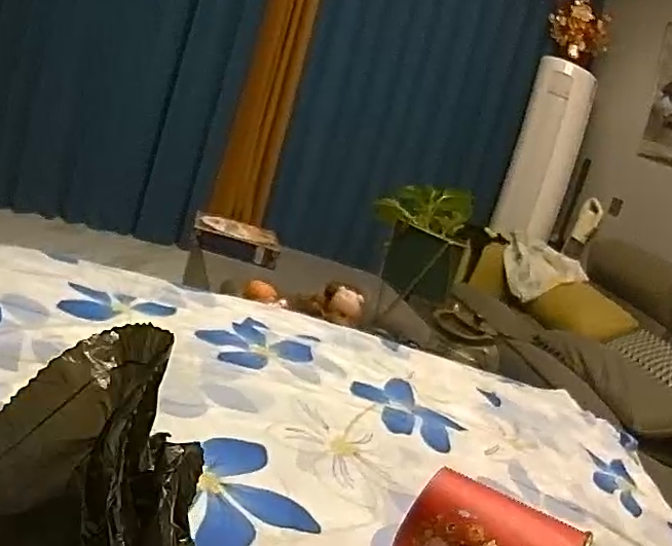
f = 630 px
> What distance separates pixel (281, 35) from the camera? No need to be exact.
3.1 m
> Find the depth of pixel (609, 174). No need to be exact.
3.3 m
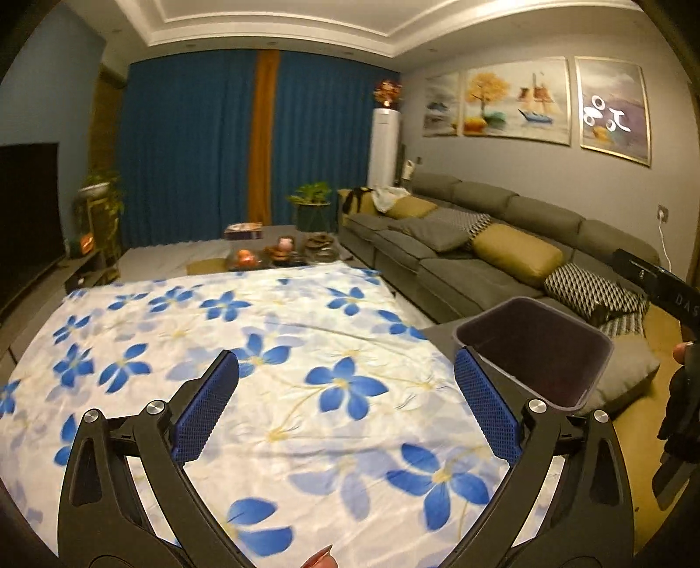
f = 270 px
> What distance separates pixel (334, 105) from the camera? No need to be exact.
2.9 m
> Find the depth of pixel (134, 250). No need to be exact.
2.5 m
